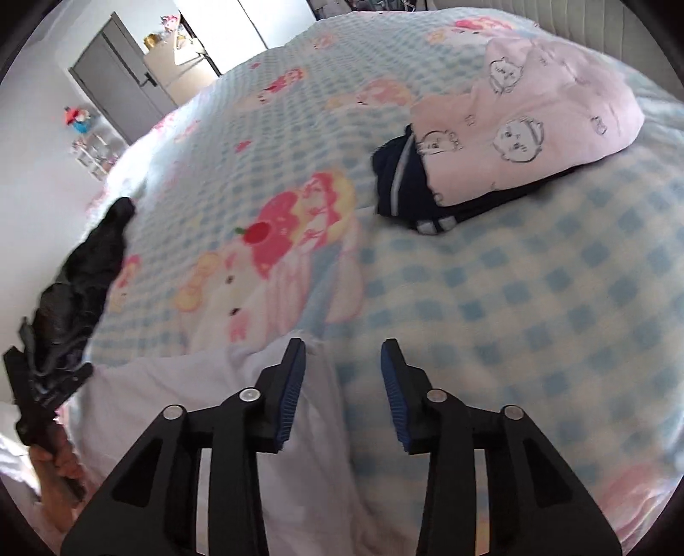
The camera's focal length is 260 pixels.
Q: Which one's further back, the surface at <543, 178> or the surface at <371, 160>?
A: the surface at <371, 160>
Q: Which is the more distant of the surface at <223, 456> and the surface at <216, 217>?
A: the surface at <216, 217>
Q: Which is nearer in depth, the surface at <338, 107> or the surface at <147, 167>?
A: the surface at <338, 107>
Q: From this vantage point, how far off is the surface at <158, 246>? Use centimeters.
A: 35.3 centimeters
